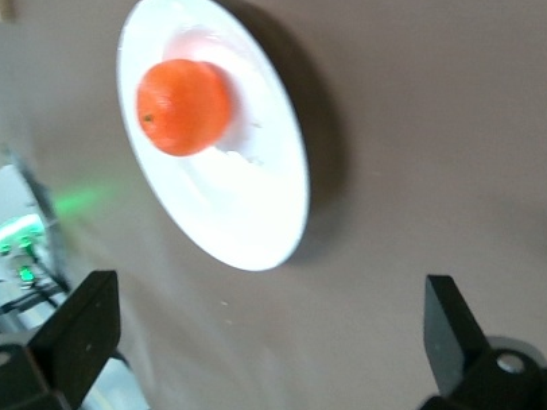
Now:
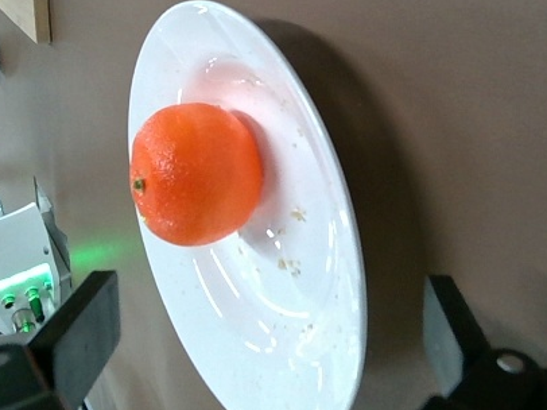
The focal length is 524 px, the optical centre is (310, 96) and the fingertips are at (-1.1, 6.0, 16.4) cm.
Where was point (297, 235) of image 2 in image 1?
[257, 139]
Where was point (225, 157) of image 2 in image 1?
[204, 93]
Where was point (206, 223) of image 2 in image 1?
[197, 137]
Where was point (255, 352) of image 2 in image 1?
[236, 220]
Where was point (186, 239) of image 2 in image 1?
[184, 150]
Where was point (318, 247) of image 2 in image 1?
[272, 142]
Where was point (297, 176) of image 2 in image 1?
[254, 101]
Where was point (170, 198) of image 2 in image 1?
[173, 124]
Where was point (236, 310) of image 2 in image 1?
[219, 197]
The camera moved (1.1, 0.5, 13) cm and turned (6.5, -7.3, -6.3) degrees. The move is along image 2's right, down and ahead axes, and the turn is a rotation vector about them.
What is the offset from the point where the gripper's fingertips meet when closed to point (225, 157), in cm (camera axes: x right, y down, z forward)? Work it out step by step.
In image 1: (204, 93)
Lens distortion: small
Corrected for the turn = (204, 93) rotated by (-6.5, 7.3, 6.3) degrees = (269, 144)
Parallax in x = 269 − 225 = 44 px
Pixels from centre = 269 − 310 = -41 px
Depth = (focal length × move right − pixels from centre × move ahead) ÷ parallax = (524 × 1.1 − (-41) × 13) ÷ 44 = (576.4 − (-533)) ÷ 44 = 1109.4 ÷ 44 = 25.2 cm
Right of the camera = (x − centre x) × depth ÷ focal length = (225 − 310) × 25.2 ÷ 524 = -4.1 cm
Down from the camera = (y − centre y) × depth ÷ focal length = (157 − 96) × 25.2 ÷ 524 = 2.9 cm
From the fingertips = (right, down, depth) − fingertips = (-4.1, 2.9, 25.2) − (-1.1, 6.0, 16.4) = (-3.0, -3.1, 8.8) cm
Would the fingertips close on that exact spot? no
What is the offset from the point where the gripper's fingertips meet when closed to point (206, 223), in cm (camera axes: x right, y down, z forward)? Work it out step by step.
In image 1: (197, 137)
Lens distortion: small
Corrected for the turn = (197, 137) rotated by (-6.5, 7.3, 6.3) degrees = (257, 187)
Parallax in x = 257 − 206 = 51 px
Pixels from centre = 257 − 310 = -53 px
Depth = (focal length × move right − pixels from centre × move ahead) ÷ parallax = (524 × 1.1 − (-53) × 13) ÷ 51 = (576.4 − (-689)) ÷ 51 = 1265.4 ÷ 51 = 24.8 cm
Right of the camera = (x − centre x) × depth ÷ focal length = (206 − 310) × 24.8 ÷ 524 = -4.9 cm
Down from the camera = (y − centre y) × depth ÷ focal length = (223 − 96) × 24.8 ÷ 524 = 6.0 cm
From the fingertips = (right, down, depth) − fingertips = (-4.9, 6.0, 24.8) − (-1.1, 6.0, 16.4) = (-3.8, 0.0, 8.4) cm
Would the fingertips close on that exact spot? no
